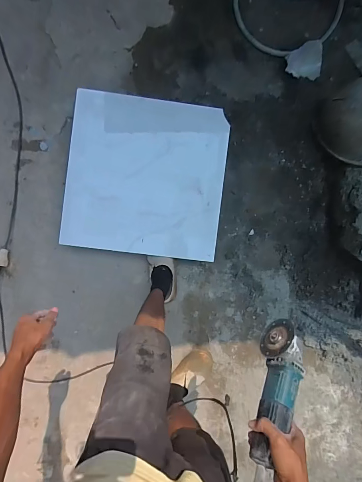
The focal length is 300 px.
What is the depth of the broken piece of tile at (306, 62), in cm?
121.6
